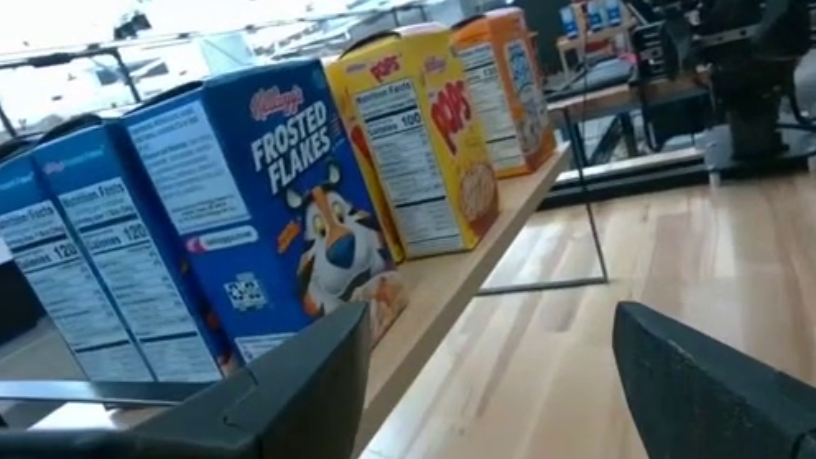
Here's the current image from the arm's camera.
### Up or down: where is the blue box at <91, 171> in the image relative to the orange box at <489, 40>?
Down

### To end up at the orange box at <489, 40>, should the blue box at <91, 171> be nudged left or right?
Right

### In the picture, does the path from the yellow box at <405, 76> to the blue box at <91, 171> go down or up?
Down

